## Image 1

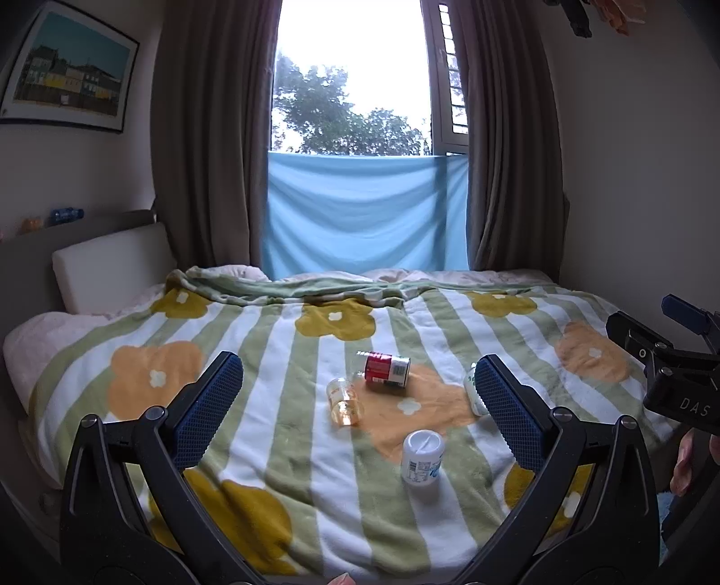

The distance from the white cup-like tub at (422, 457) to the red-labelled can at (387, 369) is 10.0 inches.
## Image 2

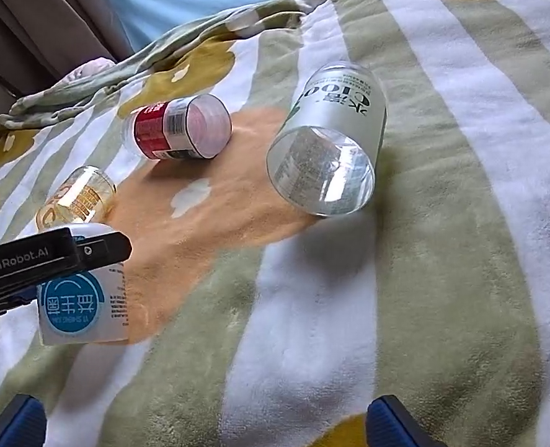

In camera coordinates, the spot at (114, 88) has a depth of 30.7 inches.
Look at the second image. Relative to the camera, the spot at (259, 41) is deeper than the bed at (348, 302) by 15.4 inches.
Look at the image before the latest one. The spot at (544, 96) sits 40.6 inches from the camera.
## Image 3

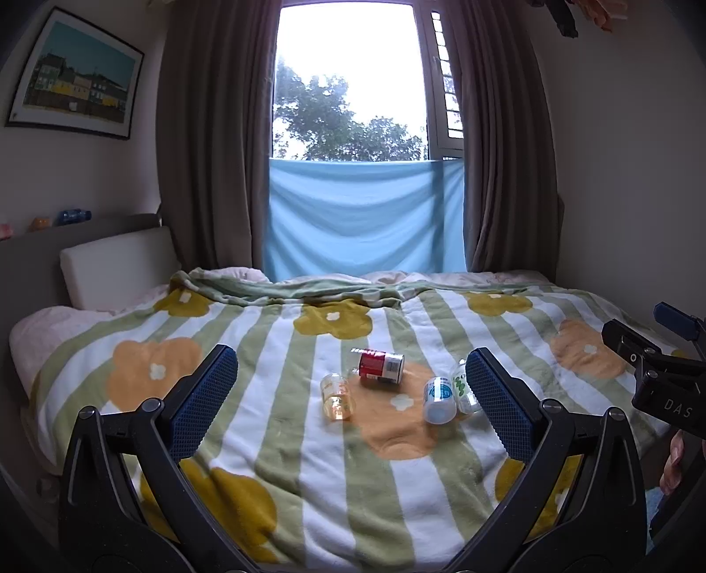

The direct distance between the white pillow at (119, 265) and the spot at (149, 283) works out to 7.3 inches.
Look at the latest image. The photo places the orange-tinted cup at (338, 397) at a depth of 18.2 inches.
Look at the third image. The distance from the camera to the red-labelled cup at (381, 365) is 21.7 inches.
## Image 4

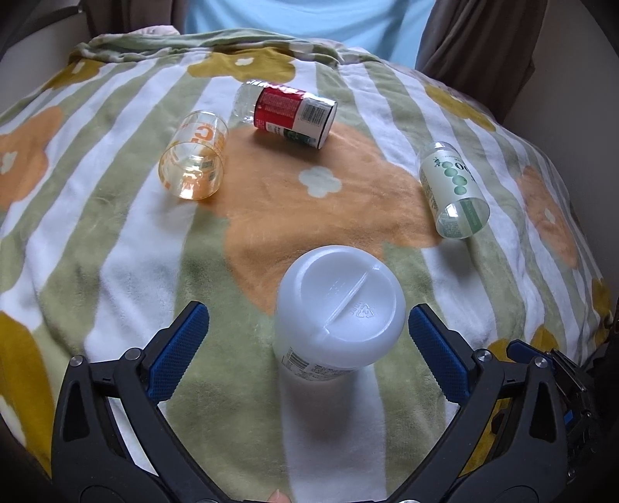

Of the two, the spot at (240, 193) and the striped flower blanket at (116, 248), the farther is the spot at (240, 193).
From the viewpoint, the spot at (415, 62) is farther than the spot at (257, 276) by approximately 27.1 inches.
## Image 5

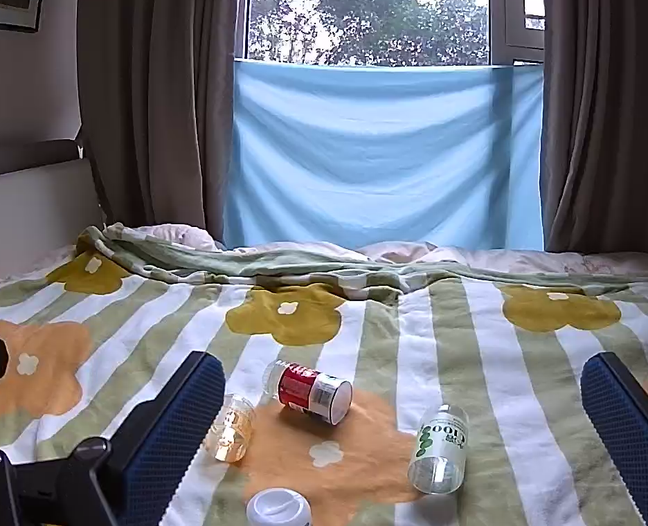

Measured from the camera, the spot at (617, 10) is 34.3 inches away.
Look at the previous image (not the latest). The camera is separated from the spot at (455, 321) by 6.6 inches.
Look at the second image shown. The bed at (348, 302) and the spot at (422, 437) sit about 3.7 inches from each other.
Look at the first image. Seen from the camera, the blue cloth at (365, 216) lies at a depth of 54.0 inches.
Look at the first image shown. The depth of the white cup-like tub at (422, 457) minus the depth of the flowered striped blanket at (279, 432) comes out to -4.5 inches.
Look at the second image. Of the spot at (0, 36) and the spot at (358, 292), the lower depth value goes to the spot at (358, 292).
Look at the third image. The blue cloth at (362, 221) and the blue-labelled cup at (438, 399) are 42.9 inches apart.
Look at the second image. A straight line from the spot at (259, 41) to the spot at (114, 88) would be 15.5 inches long.
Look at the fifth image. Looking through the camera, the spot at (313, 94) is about 52.1 inches away.
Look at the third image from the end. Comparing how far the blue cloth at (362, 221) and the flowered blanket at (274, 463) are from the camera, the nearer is the flowered blanket.
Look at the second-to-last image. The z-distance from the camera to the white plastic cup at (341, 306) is 3.8 inches.
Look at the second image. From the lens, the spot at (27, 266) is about 5.4 inches away.
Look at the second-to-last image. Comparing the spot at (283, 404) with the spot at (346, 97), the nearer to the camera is the spot at (283, 404).
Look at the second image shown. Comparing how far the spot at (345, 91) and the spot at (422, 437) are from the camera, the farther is the spot at (345, 91).
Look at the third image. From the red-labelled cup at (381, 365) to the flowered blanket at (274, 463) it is 11.9 inches.
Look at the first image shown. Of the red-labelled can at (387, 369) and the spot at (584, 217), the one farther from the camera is the spot at (584, 217).
